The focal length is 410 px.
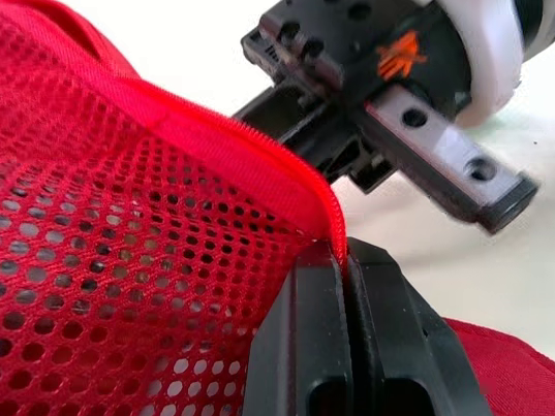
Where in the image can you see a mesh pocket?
(123, 276)

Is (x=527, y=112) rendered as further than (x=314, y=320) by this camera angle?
Yes

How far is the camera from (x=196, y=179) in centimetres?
11.0

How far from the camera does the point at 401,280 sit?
74 millimetres

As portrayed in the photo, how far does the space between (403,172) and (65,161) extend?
0.087 m

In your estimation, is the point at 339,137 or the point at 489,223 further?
the point at 339,137

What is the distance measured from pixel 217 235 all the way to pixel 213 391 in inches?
1.42

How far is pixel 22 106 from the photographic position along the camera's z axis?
0.121 m

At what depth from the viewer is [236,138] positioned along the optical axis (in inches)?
3.99

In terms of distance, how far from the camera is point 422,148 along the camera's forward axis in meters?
0.089

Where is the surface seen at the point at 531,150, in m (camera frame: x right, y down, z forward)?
(0.120, -0.027, 0.184)

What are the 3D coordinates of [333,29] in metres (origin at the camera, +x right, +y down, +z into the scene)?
(0.014, -0.044, 0.101)

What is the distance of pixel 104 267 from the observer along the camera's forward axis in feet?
0.290

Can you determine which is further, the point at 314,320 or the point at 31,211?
the point at 31,211

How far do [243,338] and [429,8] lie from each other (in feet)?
0.289

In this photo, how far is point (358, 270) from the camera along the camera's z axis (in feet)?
0.254

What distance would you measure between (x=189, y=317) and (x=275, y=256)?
0.026 m

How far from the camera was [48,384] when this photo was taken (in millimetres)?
75
